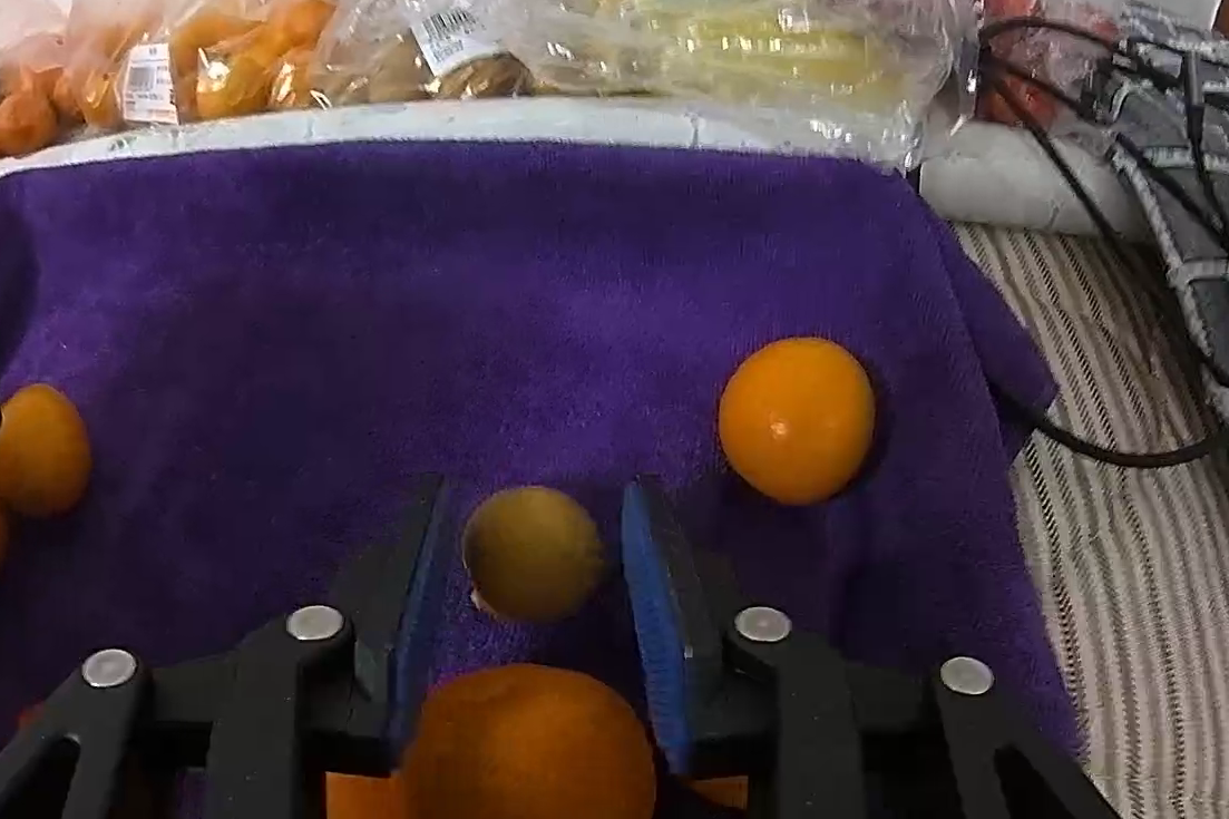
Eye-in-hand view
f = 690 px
For a person facing the camera, which one is on their left, the yellowish fruit at (38,464) or the yellow-green fruit at (534,554)? the yellow-green fruit
Turned upside down by a half turn, would the image show the purple towel at (274,338) in its right half? yes
If this image were projected onto a thin screen and watched from behind the screen, would the yellowish fruit at (38,464) appear to the right or left of the yellow-green fruit at (534,554)? right
